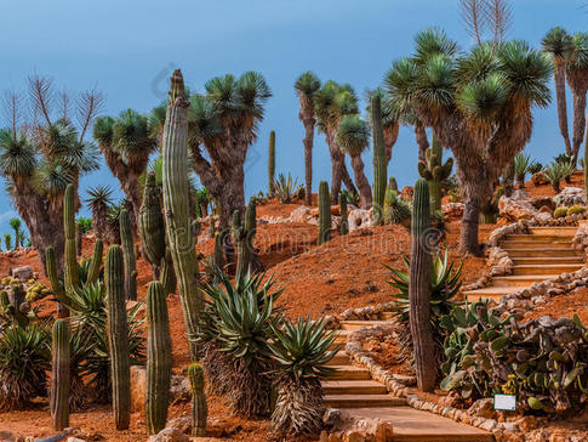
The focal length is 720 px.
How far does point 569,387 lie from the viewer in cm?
956

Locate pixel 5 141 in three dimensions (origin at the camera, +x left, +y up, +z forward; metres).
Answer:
(11.47, 3.16, 29.10)

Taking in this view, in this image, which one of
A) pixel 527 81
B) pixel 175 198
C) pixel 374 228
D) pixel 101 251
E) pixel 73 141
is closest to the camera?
pixel 175 198

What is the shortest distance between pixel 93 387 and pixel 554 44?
32917 millimetres

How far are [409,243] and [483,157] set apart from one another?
10.4 ft

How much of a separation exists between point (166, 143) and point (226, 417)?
4.37 m

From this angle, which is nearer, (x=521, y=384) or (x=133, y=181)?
(x=521, y=384)

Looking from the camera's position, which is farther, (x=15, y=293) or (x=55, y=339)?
(x=15, y=293)

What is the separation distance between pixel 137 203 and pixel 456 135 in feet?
54.2

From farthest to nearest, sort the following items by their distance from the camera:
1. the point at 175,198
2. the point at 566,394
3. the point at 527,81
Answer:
the point at 527,81, the point at 175,198, the point at 566,394

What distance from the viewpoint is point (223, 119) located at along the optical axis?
95.6ft

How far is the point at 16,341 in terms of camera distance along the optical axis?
1276cm

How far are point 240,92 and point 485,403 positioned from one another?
21850mm

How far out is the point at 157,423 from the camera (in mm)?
9338

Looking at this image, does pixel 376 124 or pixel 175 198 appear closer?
pixel 175 198

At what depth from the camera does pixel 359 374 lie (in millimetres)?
11852

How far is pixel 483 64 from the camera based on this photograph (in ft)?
65.4

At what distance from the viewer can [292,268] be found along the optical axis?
20.4m

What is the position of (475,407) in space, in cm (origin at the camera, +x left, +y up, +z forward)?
(-253, -259, 999)

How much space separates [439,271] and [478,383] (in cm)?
217

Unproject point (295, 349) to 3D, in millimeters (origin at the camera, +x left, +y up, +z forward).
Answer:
(-16, -1672, 9441)

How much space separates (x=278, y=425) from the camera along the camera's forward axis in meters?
9.09

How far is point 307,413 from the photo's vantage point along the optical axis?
9.10 meters
